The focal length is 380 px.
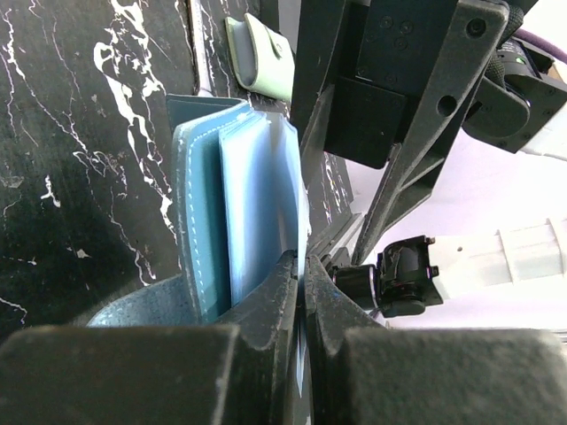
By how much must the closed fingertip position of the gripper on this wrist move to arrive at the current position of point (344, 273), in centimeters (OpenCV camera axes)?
(7.7, 6.4, 37.5)

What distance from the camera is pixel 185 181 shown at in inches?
4.35

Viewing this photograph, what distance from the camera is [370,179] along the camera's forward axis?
765 mm

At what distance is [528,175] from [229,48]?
0.567 metres

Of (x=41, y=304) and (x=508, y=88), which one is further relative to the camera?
(x=508, y=88)

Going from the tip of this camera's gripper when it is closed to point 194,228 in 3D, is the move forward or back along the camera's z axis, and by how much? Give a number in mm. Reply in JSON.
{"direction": "back", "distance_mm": 33}

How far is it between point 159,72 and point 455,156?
22.80 inches

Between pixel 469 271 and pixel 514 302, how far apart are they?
384mm

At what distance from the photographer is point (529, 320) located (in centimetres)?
71.3

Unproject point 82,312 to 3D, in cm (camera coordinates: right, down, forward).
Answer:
(-10.3, 5.1, 20.1)

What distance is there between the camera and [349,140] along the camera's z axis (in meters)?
0.217

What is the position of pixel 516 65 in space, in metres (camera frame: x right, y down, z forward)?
(0.159, -0.101, 0.251)

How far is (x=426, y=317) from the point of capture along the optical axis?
78.9 cm

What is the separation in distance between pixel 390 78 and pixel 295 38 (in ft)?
1.189

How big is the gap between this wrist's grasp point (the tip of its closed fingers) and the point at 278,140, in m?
0.049

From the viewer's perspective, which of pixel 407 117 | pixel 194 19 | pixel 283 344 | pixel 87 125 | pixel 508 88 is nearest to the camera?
pixel 283 344

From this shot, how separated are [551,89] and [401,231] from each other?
547 mm

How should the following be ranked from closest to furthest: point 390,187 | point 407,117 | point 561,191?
point 390,187 < point 407,117 < point 561,191

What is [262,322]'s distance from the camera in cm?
8.1

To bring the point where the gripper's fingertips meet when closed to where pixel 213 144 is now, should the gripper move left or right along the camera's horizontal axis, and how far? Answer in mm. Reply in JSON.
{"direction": "left", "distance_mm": 28}

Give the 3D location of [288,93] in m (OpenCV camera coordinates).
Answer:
(0.007, -0.143, 0.463)

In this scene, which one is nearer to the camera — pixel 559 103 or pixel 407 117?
pixel 407 117

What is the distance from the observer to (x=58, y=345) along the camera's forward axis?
0.034 meters

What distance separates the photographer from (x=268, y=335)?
0.235 feet

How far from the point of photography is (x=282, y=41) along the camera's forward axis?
17.71 inches

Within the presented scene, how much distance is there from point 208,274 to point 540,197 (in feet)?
2.380

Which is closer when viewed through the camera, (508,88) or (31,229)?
(31,229)
